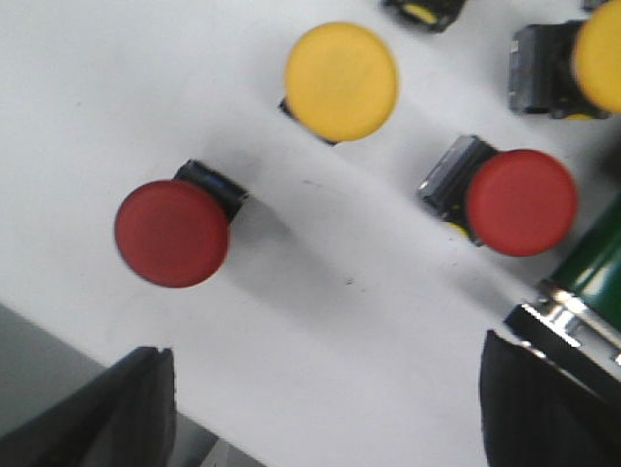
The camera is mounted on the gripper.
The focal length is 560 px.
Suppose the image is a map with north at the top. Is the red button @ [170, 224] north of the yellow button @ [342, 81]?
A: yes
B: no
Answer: B
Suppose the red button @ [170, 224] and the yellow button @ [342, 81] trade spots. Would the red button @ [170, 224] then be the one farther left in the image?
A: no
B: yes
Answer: A
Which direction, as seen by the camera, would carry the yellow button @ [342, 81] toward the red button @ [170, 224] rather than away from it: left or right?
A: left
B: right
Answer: A
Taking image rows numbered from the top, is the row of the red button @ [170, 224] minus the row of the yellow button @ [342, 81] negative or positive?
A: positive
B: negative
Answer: A
